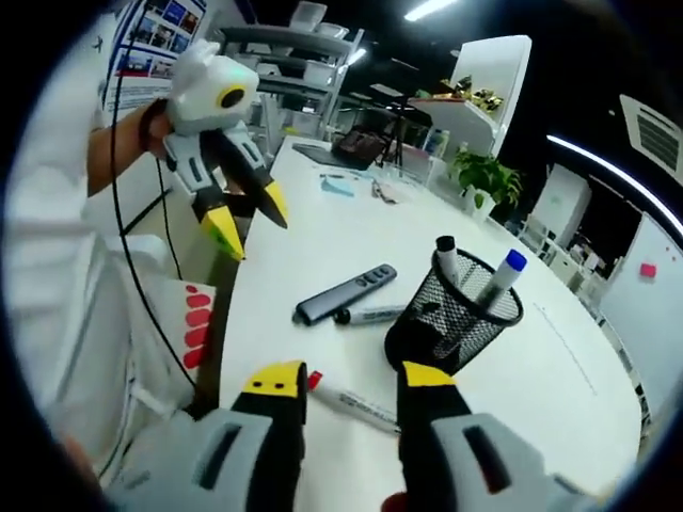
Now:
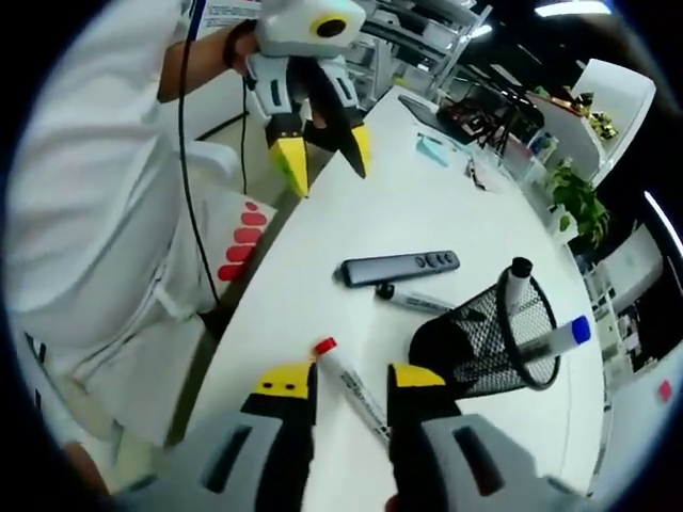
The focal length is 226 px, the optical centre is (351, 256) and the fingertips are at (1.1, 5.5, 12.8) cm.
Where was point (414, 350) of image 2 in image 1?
[390, 354]
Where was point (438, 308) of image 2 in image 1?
[393, 314]
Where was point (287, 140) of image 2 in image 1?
[215, 211]
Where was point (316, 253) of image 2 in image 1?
[270, 306]
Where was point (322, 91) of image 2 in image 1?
[232, 158]
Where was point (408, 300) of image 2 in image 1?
[365, 316]
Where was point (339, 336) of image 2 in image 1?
[321, 368]
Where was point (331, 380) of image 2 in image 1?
[332, 405]
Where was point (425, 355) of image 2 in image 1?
[402, 353]
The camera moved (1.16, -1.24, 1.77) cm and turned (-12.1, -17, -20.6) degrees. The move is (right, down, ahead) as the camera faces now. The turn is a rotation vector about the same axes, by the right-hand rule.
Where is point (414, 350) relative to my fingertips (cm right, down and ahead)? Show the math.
Match in image 1: (390, 354)
Lens distortion: small
Without the rotation = (390, 354) rotated by (12.1, 17, 20.6) degrees = (427, 326)
Disparity in y = 326 − 350 = -24 px
Pixels from centre = 326 − 256 = 70 px
Depth = (focal length × move down − pixels from centre × move ahead) / disparity = (226 × (-1.24) − 70 × 1.77) / (-24) = (-280.24 − 123.9) / (-24) = -404.14 / (-24) = 16.8 cm
Right of the camera ≈ 5.2 cm
Down from the camera ≈ 7.7 cm
From the fingertips = (right, down, depth) − fingertips = (5.2, 7.7, 16.8) − (1.1, 5.5, 12.8) = (4.1, 2.2, 4.0) cm
Between the fingers? no
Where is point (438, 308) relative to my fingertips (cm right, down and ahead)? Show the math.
Match in image 1: (393, 314)
Lens distortion: too large to triangulate
Estimated depth ≈ 19.7 cm
Right of the camera ≈ 8.1 cm
Down from the camera ≈ 4.9 cm
From the fingertips = (right, down, depth) − fingertips = (8.1, 4.9, 19.7) − (1.1, 5.5, 12.8) = (7.0, -0.6, 6.9) cm
Between the fingers? no
